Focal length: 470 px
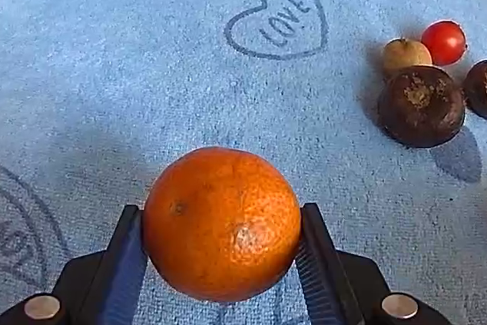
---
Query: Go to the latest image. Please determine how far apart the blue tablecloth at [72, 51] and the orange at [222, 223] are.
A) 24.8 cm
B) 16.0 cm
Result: B) 16.0 cm
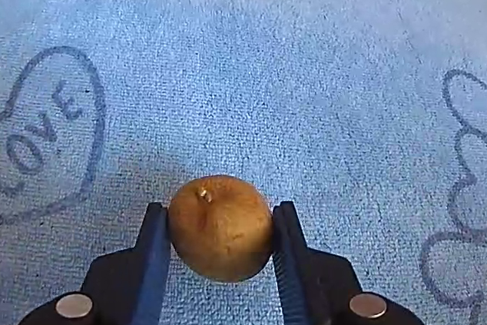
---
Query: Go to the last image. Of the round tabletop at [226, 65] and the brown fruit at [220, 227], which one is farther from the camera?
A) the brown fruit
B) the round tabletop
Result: B) the round tabletop
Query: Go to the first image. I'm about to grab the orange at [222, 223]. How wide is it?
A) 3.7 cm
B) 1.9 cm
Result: A) 3.7 cm
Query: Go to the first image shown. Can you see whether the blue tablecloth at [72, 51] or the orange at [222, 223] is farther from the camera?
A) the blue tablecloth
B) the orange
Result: A) the blue tablecloth
